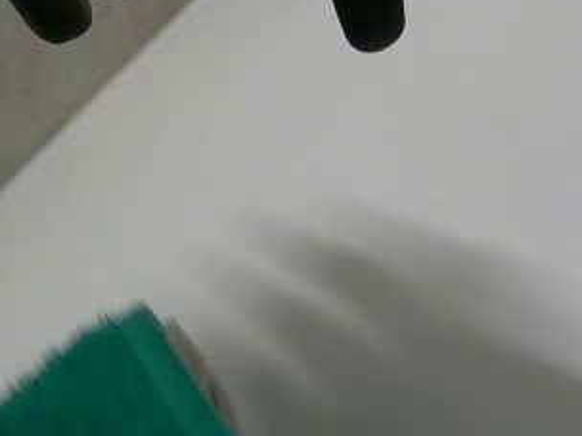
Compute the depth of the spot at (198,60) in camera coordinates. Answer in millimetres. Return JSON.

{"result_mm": 554}

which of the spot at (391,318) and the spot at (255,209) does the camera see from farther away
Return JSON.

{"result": "spot at (255,209)"}

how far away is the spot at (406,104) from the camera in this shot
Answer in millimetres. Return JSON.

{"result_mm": 413}

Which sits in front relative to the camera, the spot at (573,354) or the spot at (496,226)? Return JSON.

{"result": "spot at (573,354)"}

